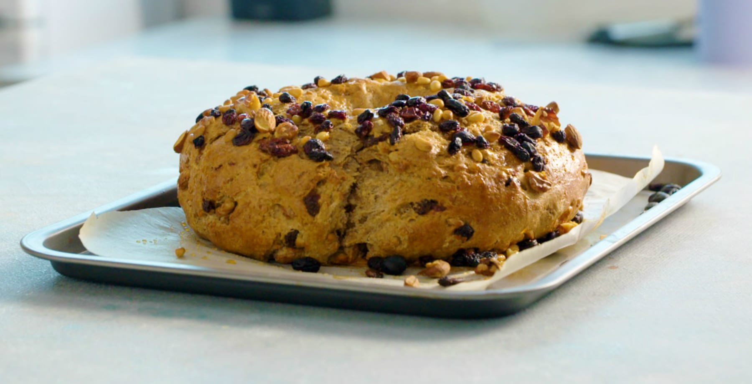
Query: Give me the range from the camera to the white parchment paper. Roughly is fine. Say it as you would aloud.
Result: eight hundred ninety millimetres
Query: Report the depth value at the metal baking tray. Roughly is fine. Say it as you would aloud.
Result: seven hundred ninety millimetres
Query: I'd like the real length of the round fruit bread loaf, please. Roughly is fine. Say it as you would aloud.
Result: two hundred fifty-three millimetres
